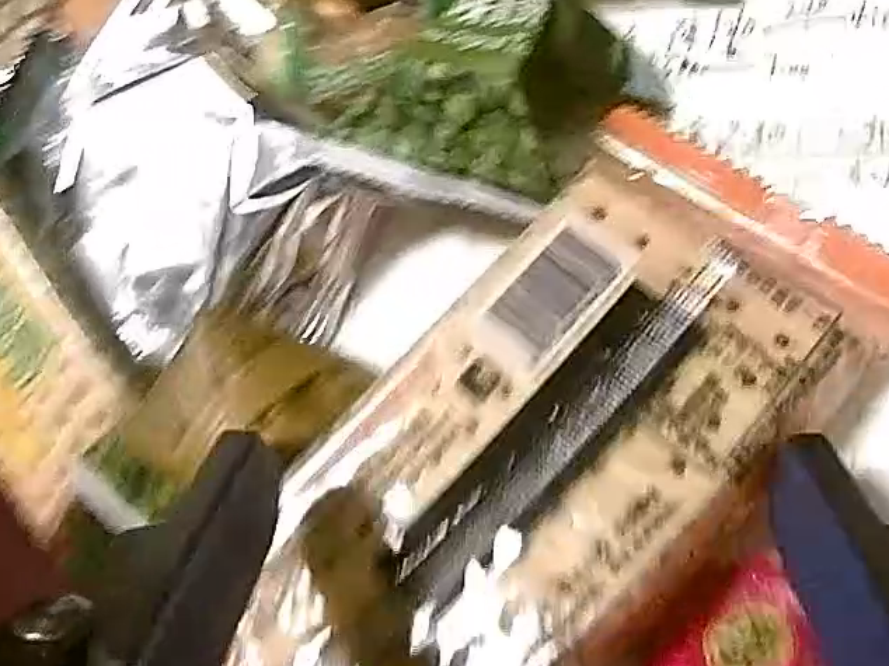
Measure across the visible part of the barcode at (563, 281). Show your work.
True size: about 1.9 cm
Endpoints: (513, 336), (596, 247)
Apparent size = sqrt((596 - 513)^2 + (336 - 247)^2) = 122 px
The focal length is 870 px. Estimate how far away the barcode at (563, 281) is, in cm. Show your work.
Depth = focal length * true size / apparent size = 870 * 1.9 / 122 = 13.5 cm
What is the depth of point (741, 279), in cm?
12.9
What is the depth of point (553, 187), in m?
0.148
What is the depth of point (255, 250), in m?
0.162
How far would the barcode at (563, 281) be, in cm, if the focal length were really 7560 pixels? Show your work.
Depth = focal length * true size / apparent size = 7560 * 1.9 / 122 = 117.7 cm
